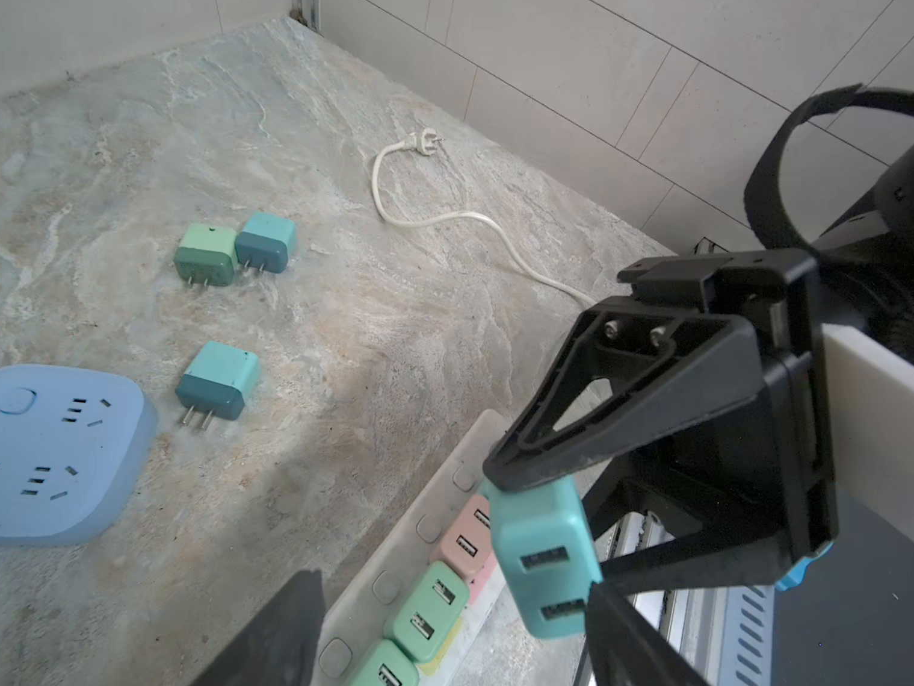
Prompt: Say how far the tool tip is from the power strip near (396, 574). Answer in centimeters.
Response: 17.8 cm.

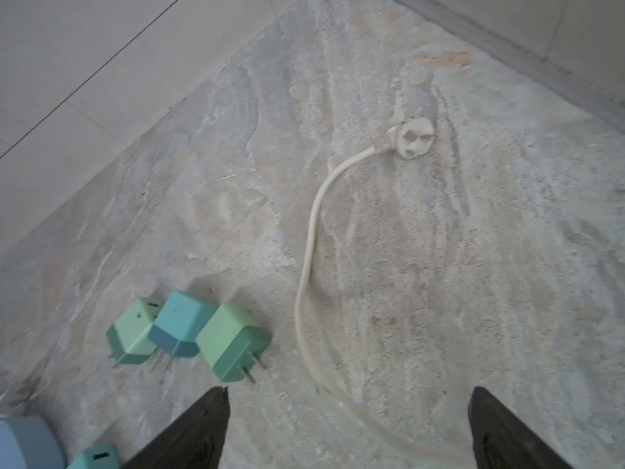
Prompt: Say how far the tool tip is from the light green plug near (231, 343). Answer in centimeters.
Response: 13.8 cm.

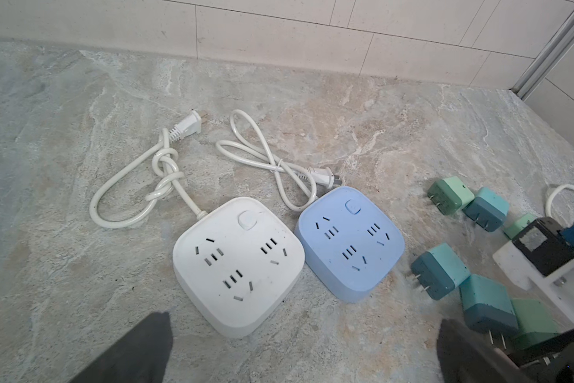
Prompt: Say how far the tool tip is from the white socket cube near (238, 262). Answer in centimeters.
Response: 17.0 cm.

